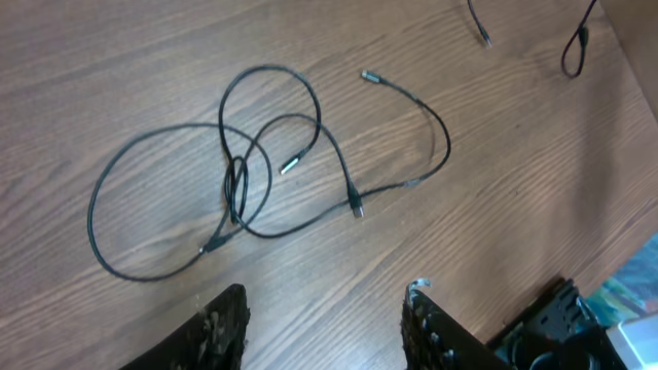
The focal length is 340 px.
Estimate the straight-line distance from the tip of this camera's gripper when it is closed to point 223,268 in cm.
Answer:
34.1

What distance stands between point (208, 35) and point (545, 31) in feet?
1.962

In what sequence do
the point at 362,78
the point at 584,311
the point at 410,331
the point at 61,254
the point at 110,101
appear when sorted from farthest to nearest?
the point at 584,311 → the point at 362,78 → the point at 110,101 → the point at 61,254 → the point at 410,331

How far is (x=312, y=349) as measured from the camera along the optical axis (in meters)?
0.425

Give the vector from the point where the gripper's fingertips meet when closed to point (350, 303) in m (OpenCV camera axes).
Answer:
(0.028, 0.125, 0.352)

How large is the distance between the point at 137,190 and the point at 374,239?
30.6cm

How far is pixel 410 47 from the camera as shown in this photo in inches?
20.55

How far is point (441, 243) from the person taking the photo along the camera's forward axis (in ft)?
1.641

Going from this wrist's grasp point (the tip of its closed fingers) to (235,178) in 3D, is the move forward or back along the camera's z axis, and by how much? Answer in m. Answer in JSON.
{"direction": "forward", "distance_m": 0.324}

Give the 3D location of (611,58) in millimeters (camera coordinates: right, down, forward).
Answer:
(566, -257, 666)

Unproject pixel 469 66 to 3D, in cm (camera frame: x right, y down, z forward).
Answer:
(23.2, -19.9, 55.4)

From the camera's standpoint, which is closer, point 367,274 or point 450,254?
point 367,274

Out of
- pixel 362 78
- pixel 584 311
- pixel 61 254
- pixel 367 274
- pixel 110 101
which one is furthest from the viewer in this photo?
pixel 584 311

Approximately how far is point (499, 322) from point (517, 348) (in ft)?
0.176

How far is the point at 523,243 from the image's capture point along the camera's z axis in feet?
1.797

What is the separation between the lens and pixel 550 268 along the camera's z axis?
22.01 inches

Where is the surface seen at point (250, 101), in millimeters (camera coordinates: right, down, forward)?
(-104, -110, 437)

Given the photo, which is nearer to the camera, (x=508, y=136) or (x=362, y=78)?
(x=362, y=78)

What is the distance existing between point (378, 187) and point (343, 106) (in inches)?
4.96

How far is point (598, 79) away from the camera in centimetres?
64.8

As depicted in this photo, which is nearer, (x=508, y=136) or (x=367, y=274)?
(x=367, y=274)

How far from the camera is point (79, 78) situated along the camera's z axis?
38.0cm

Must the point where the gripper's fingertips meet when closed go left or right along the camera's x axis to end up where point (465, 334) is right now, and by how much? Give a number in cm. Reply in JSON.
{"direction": "right", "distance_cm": 2.8}

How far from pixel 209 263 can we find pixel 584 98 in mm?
719

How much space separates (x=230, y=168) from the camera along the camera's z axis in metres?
0.416

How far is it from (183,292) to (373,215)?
0.261m

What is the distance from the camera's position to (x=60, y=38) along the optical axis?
37.9 centimetres
